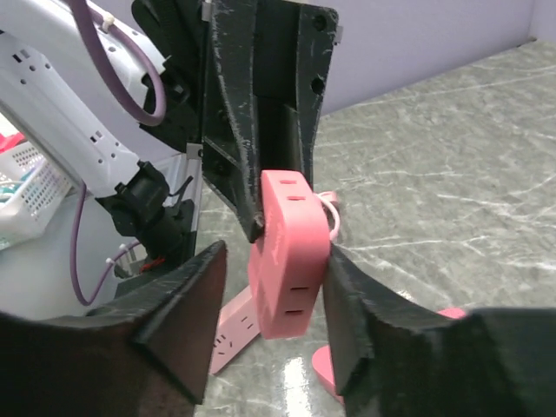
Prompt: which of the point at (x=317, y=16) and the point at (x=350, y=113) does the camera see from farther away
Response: For the point at (x=317, y=16) versus the point at (x=350, y=113), the deeper object is the point at (x=350, y=113).

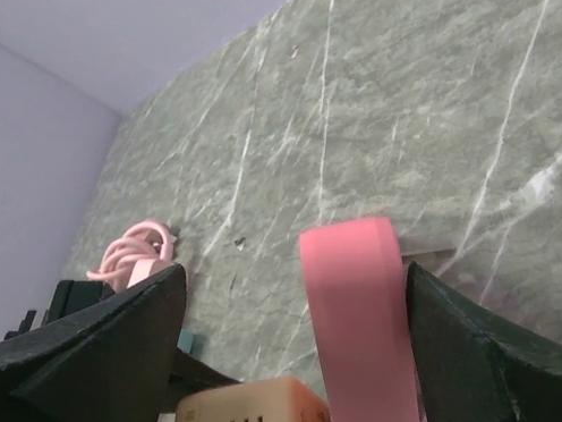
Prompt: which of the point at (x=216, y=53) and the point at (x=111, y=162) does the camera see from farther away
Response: For the point at (x=216, y=53) versus the point at (x=111, y=162), the deeper object is the point at (x=111, y=162).

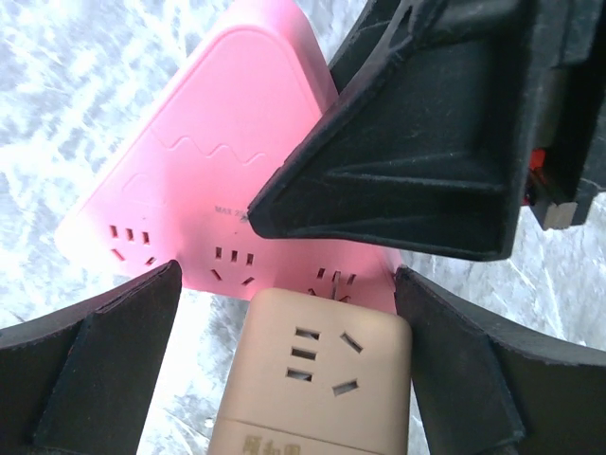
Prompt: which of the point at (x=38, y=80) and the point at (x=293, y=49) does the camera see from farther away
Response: For the point at (x=38, y=80) versus the point at (x=293, y=49), the deeper object is the point at (x=38, y=80).

